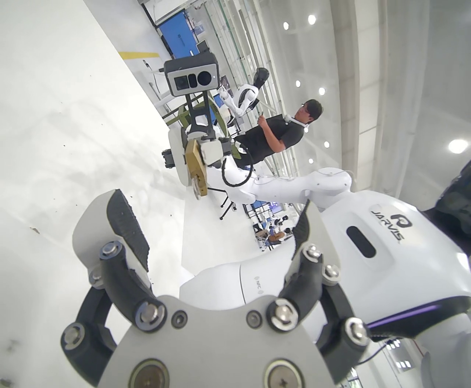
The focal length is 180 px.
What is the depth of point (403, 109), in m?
2.665
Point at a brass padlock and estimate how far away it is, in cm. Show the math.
Position in the image: (193, 161)
Endpoints: (190, 141), (205, 195)
Apparent size = sqrt((205 - 190)^2 + (195 - 141)^2) = 56 px
Physical size ≈ 5.1 cm
Depth = focal length * physical size / apparent size = 180 * 5.1 / 56 = 16.4 cm
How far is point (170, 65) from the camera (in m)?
0.211
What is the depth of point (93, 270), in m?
0.079
